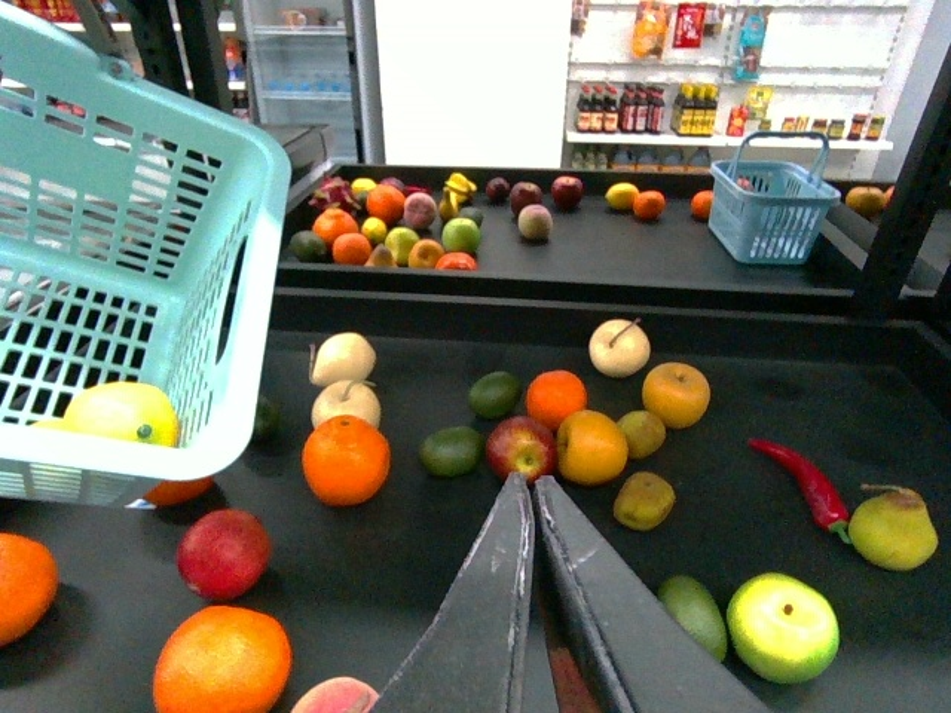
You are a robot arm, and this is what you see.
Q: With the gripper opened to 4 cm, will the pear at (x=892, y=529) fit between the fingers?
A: No
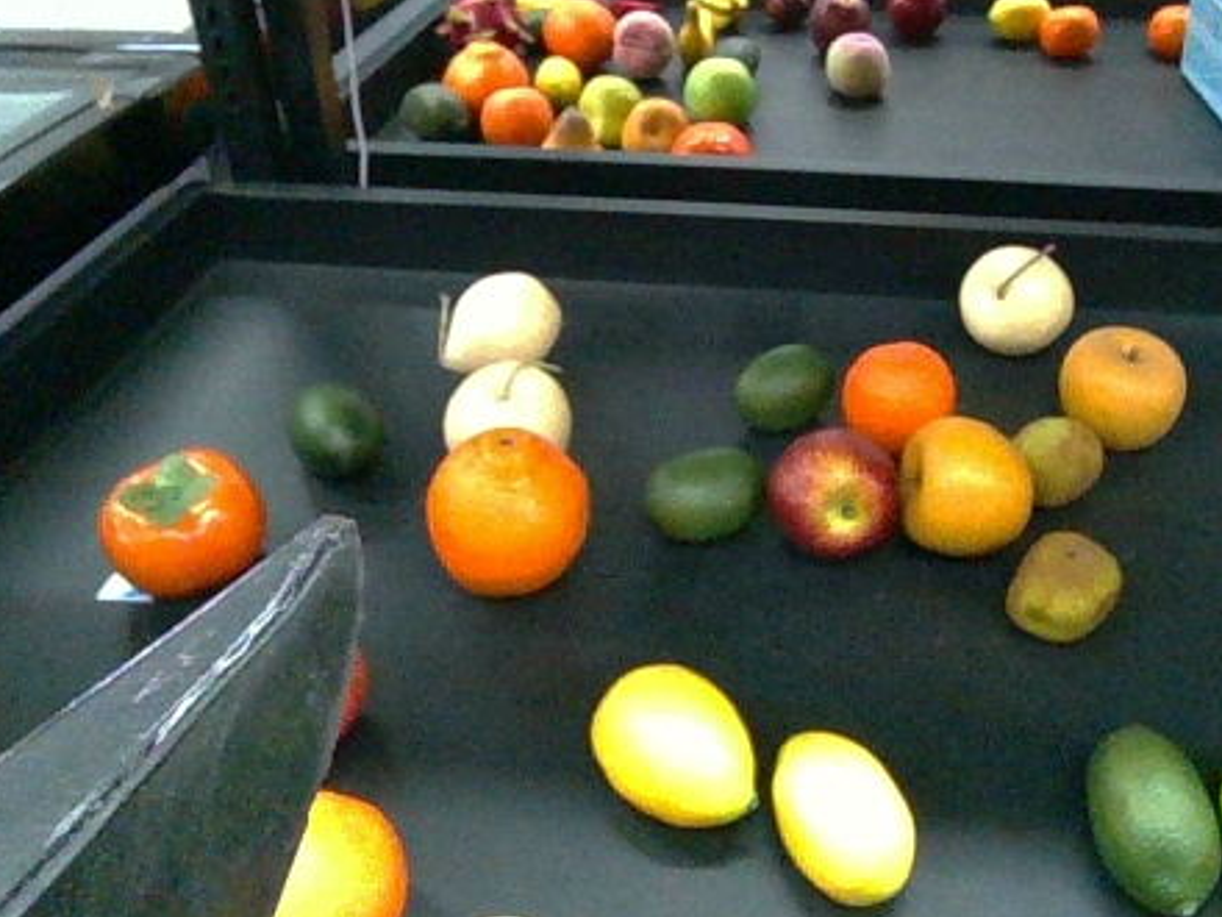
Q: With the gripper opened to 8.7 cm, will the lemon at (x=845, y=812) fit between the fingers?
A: Yes
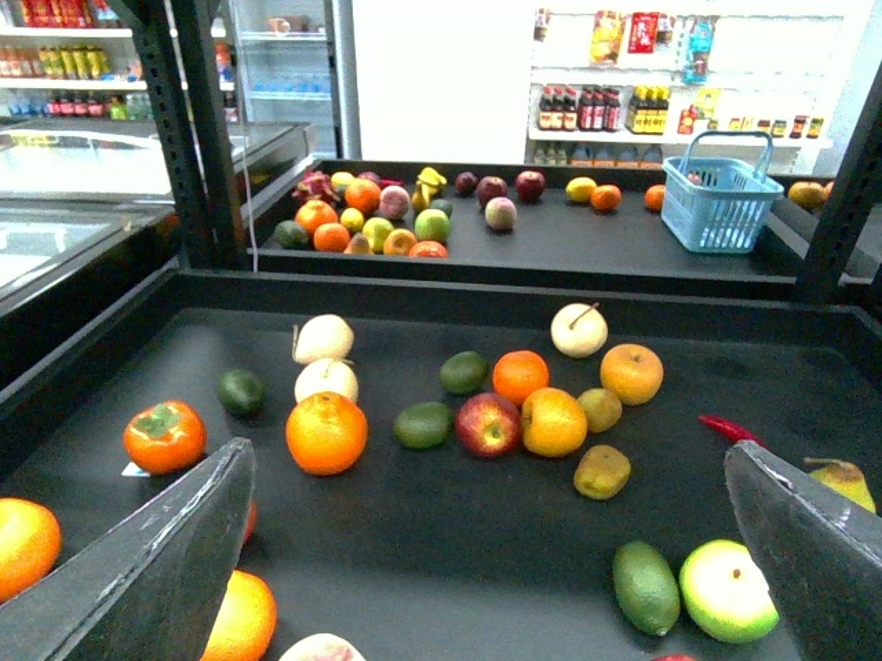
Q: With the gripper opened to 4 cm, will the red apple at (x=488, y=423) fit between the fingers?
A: No
